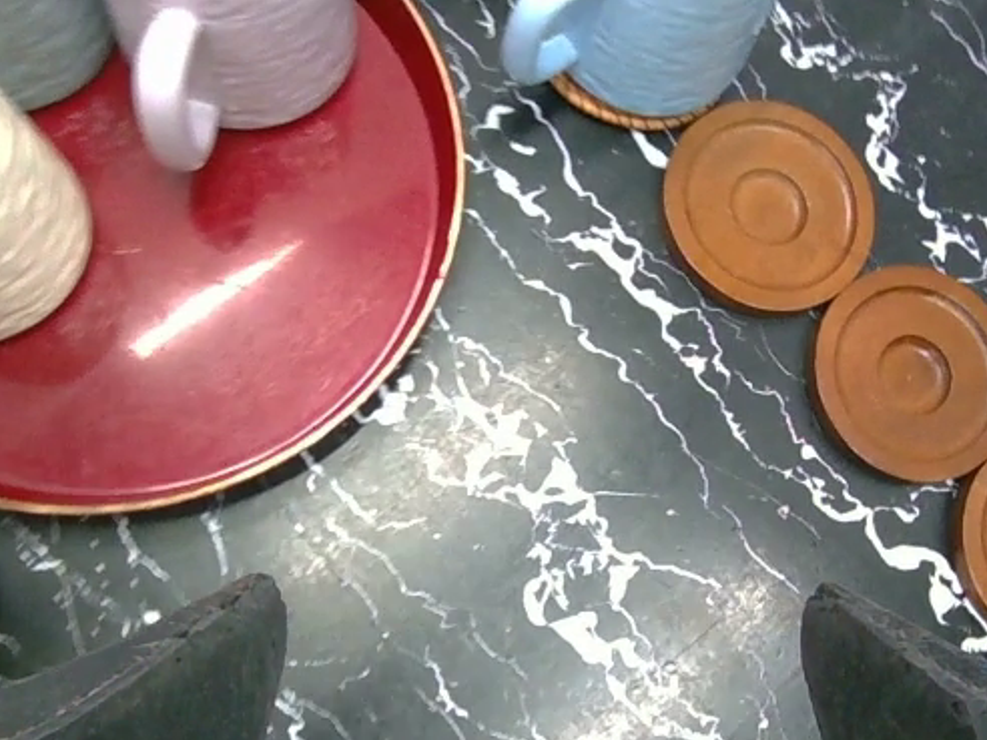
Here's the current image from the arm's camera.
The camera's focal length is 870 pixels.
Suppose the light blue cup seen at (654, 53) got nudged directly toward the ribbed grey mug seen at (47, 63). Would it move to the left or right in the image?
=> left
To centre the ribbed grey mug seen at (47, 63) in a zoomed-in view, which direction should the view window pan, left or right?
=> left
